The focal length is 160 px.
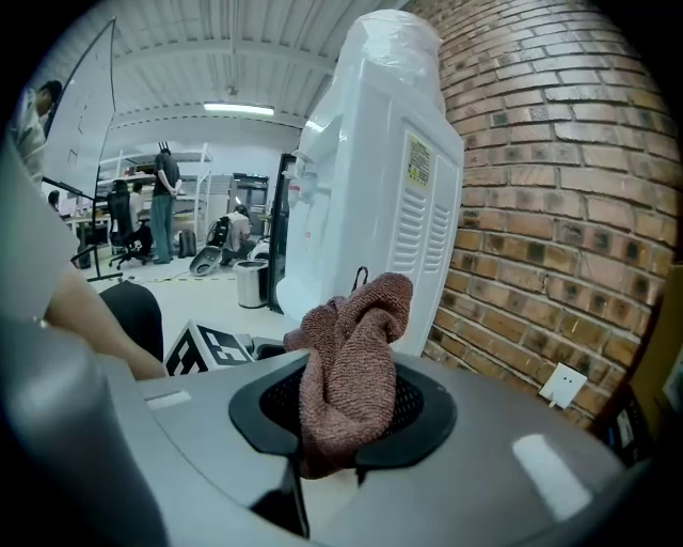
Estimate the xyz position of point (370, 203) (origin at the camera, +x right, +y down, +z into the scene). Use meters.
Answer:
(0.032, -0.075, 0.176)

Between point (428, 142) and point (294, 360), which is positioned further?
point (428, 142)

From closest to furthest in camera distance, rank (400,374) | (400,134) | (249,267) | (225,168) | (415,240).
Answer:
(400,374) < (400,134) < (415,240) < (249,267) < (225,168)

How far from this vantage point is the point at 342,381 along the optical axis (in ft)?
0.210

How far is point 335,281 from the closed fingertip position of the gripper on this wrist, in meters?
0.082

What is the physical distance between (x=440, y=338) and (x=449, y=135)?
0.535 metres

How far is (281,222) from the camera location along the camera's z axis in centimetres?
94.2

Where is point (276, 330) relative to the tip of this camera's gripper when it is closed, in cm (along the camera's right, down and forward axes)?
(-38.6, 31.4, 77.4)

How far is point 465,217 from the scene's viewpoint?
37.7 centimetres

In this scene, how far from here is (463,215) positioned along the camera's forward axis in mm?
382

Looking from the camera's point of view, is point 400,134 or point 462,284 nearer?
point 400,134

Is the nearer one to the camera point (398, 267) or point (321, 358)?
point (321, 358)

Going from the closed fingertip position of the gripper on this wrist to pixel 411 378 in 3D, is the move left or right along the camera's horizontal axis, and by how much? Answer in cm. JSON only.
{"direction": "right", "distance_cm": 3.8}

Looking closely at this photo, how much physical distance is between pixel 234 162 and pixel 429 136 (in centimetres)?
434.7

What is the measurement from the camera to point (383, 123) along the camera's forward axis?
15.3 cm

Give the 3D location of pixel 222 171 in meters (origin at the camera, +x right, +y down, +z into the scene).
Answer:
(-2.766, -2.240, 2.832)

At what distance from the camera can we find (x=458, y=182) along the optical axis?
25.9cm

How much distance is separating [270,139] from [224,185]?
1515 mm

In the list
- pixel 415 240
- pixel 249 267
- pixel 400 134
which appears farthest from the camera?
pixel 249 267

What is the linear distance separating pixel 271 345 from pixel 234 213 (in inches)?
91.27

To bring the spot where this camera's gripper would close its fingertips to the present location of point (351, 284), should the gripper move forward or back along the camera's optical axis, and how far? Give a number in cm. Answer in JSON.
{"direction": "forward", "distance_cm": 8.5}

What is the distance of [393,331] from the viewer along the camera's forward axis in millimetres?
82

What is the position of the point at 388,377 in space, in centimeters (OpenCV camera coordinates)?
(2.1, 4.9, 6.3)

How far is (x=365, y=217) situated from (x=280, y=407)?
18.0cm

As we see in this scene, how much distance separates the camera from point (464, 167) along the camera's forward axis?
35.7 cm

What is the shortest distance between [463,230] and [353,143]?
1.343 feet

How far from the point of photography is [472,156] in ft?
1.079
